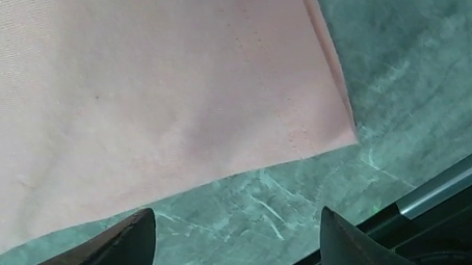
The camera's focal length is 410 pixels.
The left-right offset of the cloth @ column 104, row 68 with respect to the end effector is 47 millimetres left.
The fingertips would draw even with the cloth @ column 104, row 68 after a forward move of 39 millimetres.
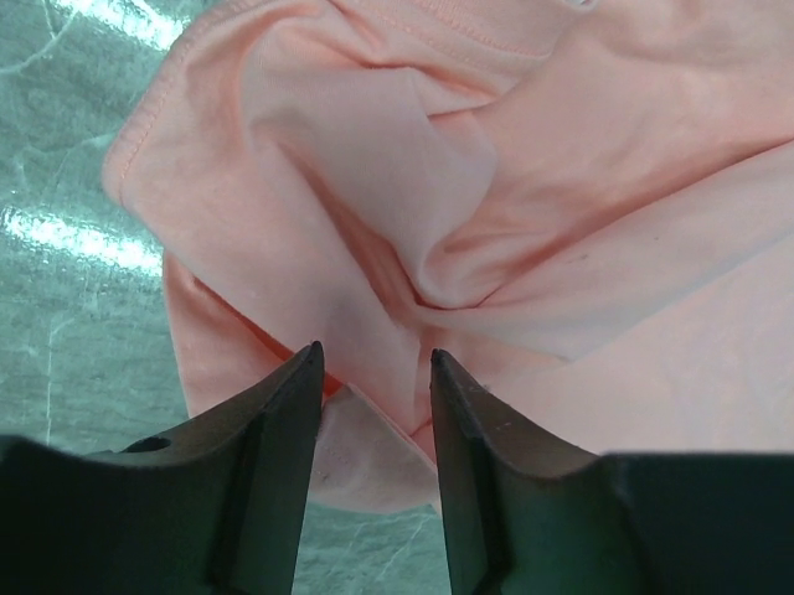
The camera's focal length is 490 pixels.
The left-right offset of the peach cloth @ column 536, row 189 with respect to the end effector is 67 millimetres right.
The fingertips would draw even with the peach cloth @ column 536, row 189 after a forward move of 94 millimetres.
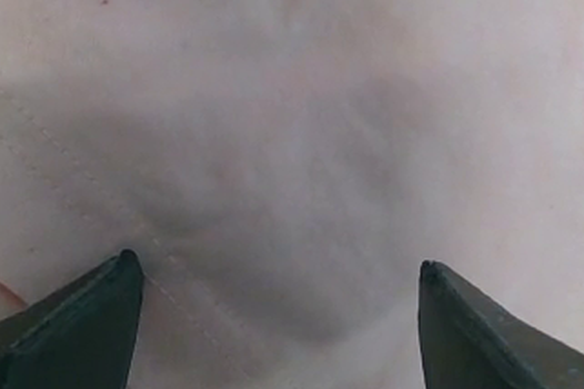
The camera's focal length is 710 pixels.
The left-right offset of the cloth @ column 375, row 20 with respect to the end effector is 22 millimetres right.
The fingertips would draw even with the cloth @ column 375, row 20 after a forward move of 56 millimetres.
